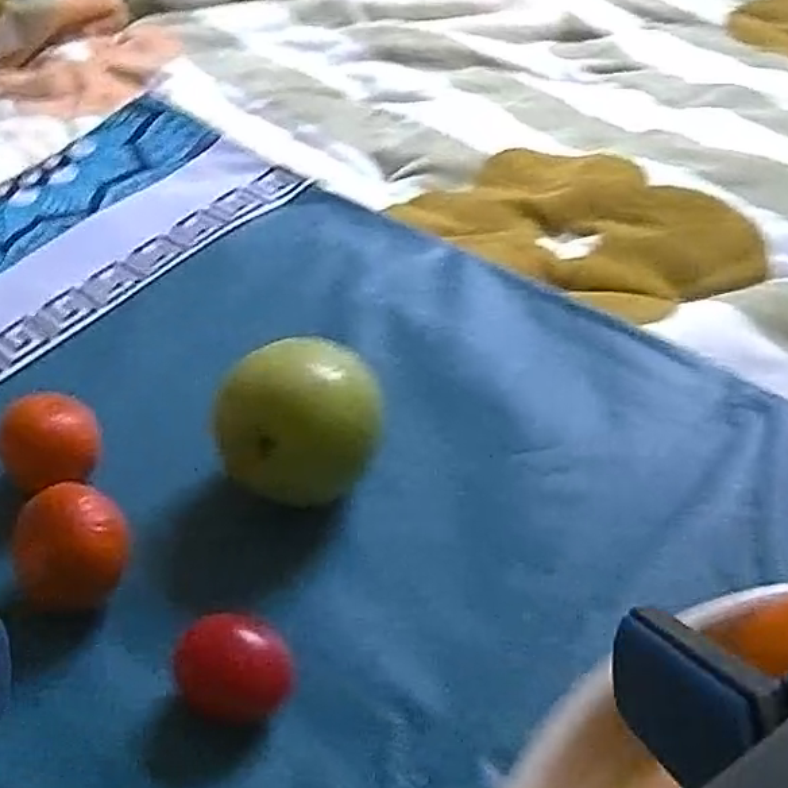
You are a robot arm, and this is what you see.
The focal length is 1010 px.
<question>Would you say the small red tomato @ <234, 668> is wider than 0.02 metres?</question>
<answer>Yes</answer>
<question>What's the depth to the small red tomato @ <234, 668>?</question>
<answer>Maybe 0.264 metres.</answer>
